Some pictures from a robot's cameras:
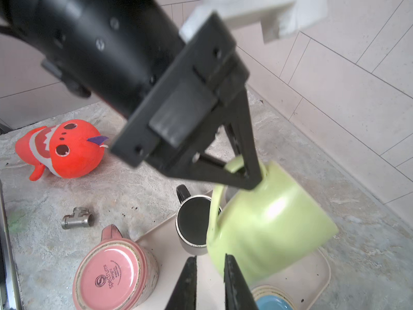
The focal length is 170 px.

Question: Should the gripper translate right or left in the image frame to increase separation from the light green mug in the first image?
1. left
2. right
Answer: 1

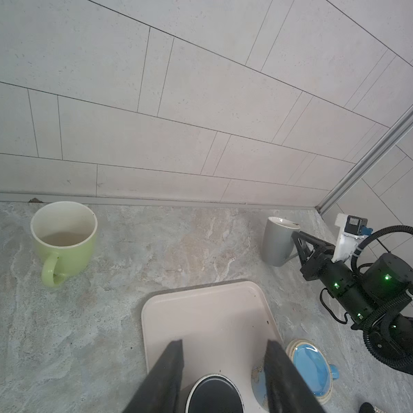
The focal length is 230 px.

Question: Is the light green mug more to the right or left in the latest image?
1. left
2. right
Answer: 1

